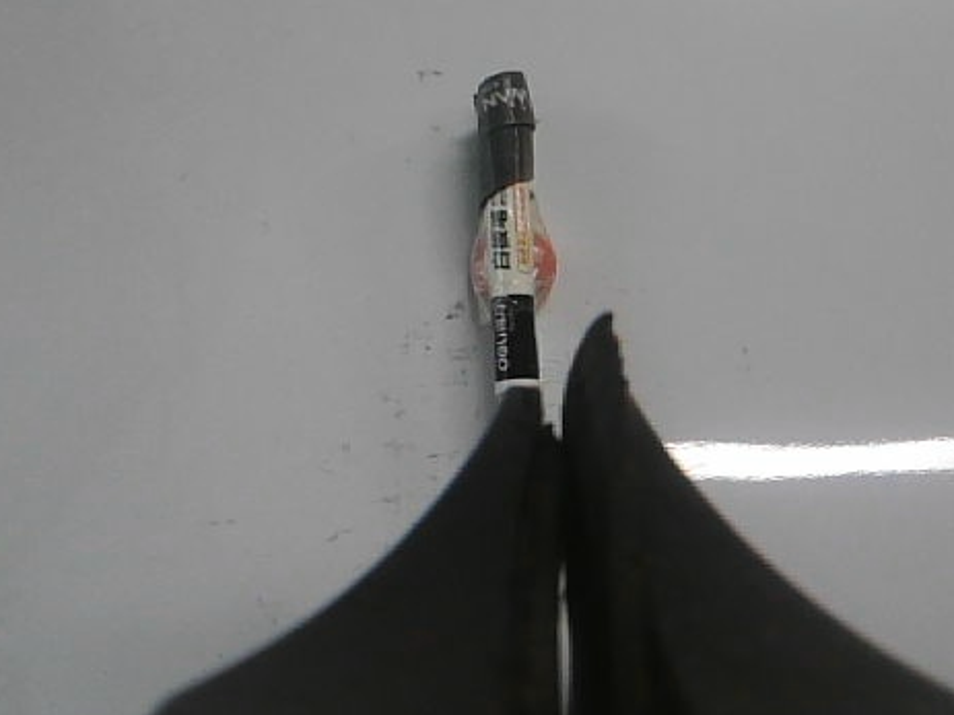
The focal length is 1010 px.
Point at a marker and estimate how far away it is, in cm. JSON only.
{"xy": [512, 250], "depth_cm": 33.6}
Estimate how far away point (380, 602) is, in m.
0.07
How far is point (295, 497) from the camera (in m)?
0.34
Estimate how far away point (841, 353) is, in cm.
35.1
